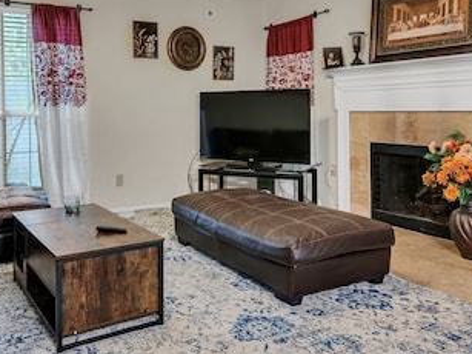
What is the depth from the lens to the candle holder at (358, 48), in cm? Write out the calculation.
Edge pixels: (356, 31), (359, 65)
Physical size across the line of sight ≈ 32.9 cm
Size in the image = √((359 − 356)² + (65 − 31)²) = 34 px
Focal length ≈ 480 px
Depth = focal length × physical size ÷ size in the image = 480 × 32.9 ÷ 34 = 464.5 cm
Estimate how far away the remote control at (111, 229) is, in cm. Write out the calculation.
Edge pixels: (96, 229), (126, 230)
Physical size across the line of sight ≈ 16.4 cm
Size in the image = √((126 − 96)² + (230 − 229)²) = 30 px
Depth = focal length × physical size ÷ size in the image = 480 × 16.4 ÷ 30 = 262.4 cm
